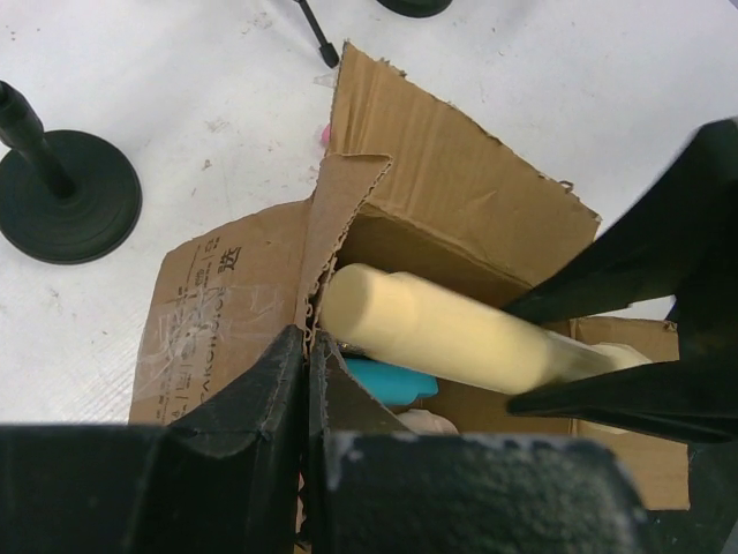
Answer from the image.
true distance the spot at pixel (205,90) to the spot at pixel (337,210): 14.0 in
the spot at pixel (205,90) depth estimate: 17.3 in
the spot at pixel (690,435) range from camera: 8.0 in
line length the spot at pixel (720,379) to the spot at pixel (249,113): 15.8 in
